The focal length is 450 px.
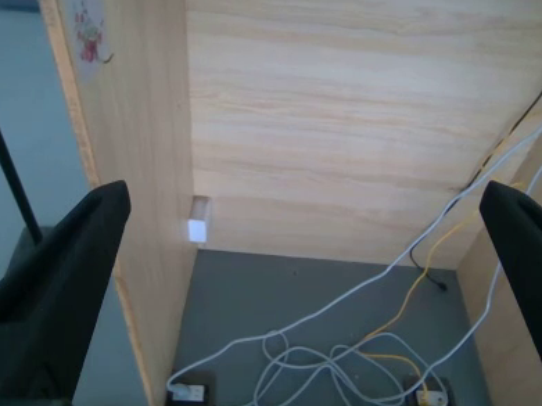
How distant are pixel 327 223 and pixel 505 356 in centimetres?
48.6

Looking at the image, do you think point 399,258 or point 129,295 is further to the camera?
point 399,258

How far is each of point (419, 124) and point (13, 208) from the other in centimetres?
104.9

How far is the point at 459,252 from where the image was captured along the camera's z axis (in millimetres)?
1206

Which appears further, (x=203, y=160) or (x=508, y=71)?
(x=203, y=160)

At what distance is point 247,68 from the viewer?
2.856ft

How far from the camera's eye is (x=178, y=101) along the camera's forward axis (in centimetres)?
80.9

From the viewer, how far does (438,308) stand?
117.6 centimetres

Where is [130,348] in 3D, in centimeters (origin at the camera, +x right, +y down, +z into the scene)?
(-30.4, 32.0, 102.2)

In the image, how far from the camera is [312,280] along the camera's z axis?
119.5 centimetres

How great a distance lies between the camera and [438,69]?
863 mm

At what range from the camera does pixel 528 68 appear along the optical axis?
0.856m

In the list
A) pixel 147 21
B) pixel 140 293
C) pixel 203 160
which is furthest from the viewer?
pixel 203 160

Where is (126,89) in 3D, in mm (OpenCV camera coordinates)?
(-156, -123, 517)

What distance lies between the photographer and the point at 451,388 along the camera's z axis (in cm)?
105.1

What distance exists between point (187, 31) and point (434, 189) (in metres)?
0.630

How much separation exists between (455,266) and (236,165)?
0.658 m

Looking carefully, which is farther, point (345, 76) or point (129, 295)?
point (345, 76)

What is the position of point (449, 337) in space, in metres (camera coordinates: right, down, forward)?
(0.436, 0.329, 1.128)

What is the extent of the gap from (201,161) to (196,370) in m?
0.458

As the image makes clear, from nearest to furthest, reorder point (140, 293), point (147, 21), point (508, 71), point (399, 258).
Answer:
point (147, 21)
point (140, 293)
point (508, 71)
point (399, 258)

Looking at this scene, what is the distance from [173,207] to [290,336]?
0.449 metres

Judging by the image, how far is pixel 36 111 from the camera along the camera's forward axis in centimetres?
155.2
